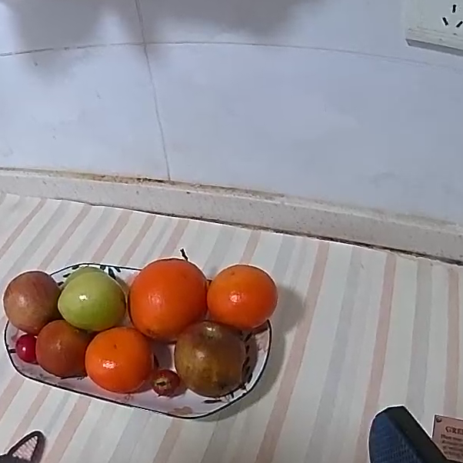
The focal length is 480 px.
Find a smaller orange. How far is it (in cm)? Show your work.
Location: (240, 291)
Edges: (209, 283), (275, 308)
Span in the image = sqrt((275 - 209)**2 + (308 - 283)**2) = 71 px
True span ~ 6.3 cm
Distance from the camera = focal length * true span / span in the image = 480 * 6.3 / 71 = 42.6 cm
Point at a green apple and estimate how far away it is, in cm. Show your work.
Location: (91, 298)
Edges: (65, 283), (120, 320)
Span in the image = sqrt((120 - 65)**2 + (320 - 283)**2) = 66 px
True span ~ 6.1 cm
Distance from the camera = focal length * true span / span in the image = 480 * 6.1 / 66 = 44.4 cm
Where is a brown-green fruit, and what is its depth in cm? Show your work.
Location: (210, 351)
Edges: (210, 321), (210, 397)
Span in the image = 397 - 321 = 76 px
True span ~ 6.5 cm
Distance from the camera = focal length * true span / span in the image = 480 * 6.5 / 76 = 41.1 cm
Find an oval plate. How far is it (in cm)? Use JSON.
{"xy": [184, 406], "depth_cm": 40.8}
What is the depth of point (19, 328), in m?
0.459
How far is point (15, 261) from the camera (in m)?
0.595
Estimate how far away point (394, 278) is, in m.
0.491
